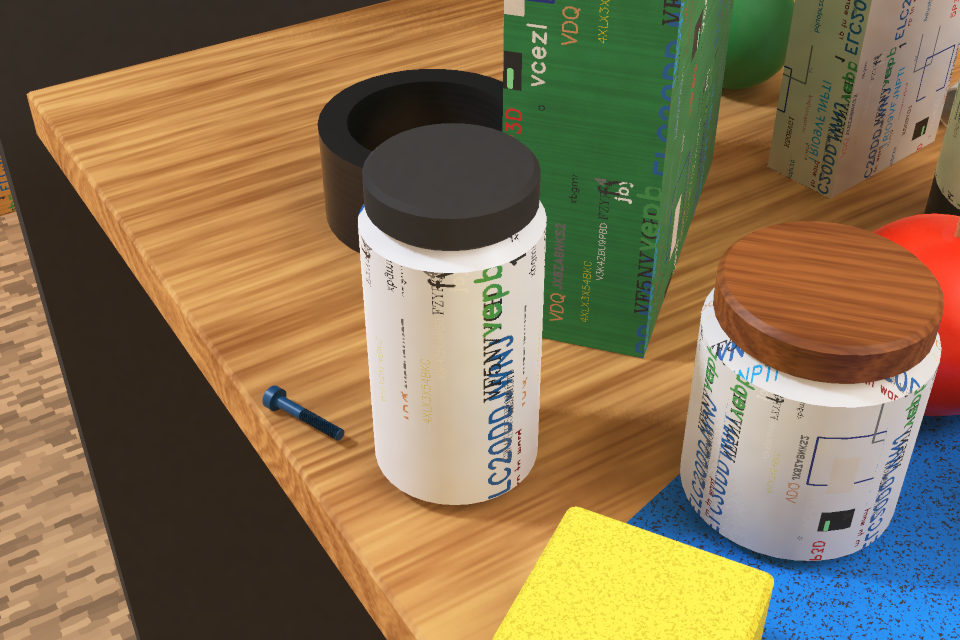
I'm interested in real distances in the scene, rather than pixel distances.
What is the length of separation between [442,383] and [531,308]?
38 mm

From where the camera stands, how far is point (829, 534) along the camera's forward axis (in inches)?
15.98

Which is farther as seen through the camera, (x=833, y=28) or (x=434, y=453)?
(x=833, y=28)

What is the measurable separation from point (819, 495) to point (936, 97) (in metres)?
0.311

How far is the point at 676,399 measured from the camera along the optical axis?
0.487m

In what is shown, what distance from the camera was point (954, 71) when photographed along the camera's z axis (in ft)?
2.330

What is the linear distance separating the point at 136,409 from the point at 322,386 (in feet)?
1.649

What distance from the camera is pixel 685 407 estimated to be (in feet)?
1.586

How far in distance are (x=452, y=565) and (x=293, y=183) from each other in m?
0.262

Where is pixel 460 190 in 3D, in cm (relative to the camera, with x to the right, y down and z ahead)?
(-0.6, -3.9, 37.1)

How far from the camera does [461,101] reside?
602 millimetres

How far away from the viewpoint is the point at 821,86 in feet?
1.897

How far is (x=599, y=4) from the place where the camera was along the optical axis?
0.419 meters

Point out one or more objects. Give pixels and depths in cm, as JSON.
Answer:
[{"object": "jar", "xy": [809, 388], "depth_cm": 37.2}]

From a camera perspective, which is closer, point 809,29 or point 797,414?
point 797,414

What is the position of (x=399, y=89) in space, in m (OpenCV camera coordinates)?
(-0.039, -0.113, 0.598)

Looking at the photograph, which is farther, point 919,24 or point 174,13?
point 174,13

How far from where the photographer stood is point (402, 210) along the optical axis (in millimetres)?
365
